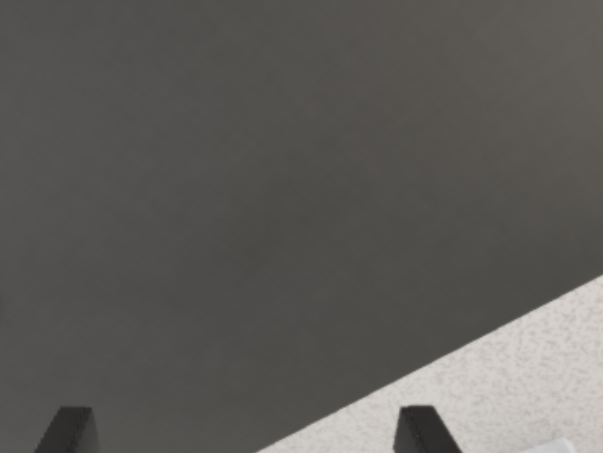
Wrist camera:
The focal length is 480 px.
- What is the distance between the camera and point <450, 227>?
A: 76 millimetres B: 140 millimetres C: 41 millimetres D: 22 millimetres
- B
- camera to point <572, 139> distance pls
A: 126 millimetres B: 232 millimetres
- A
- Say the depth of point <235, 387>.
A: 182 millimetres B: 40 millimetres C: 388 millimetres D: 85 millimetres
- A
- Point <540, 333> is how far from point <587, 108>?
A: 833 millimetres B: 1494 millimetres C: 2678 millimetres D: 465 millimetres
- B
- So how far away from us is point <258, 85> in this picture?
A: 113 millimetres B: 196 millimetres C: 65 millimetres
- A
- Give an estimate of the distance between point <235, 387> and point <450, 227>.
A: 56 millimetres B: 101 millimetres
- B
